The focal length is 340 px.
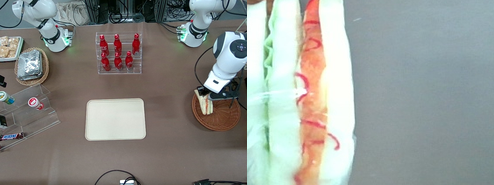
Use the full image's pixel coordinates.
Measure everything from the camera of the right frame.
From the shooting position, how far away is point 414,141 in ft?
1.33

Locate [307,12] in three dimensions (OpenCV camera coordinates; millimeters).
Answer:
(-31, -39, 162)

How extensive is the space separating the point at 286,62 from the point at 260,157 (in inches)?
1.67

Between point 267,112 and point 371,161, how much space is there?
28.6 cm

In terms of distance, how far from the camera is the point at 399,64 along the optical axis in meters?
0.40

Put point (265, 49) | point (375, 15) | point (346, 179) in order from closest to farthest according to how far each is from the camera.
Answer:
point (346, 179), point (265, 49), point (375, 15)

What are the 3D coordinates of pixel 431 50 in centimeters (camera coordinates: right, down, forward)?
(6.8, -4.9, 39.6)

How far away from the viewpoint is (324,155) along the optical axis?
0.408 ft

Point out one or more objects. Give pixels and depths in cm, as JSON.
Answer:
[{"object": "sandwich", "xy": [297, 121], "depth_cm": 12.8}]

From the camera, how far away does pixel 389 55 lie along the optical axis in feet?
1.29

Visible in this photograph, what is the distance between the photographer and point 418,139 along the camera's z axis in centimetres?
40.7

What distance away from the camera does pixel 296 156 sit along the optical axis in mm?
122

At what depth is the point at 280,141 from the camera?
0.12 meters

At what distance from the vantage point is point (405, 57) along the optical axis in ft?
1.29

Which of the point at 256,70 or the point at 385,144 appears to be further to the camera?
the point at 385,144

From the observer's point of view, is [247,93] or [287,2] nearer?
[247,93]

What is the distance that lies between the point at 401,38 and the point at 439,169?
15.7 cm

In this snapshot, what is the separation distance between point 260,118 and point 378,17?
0.28 m
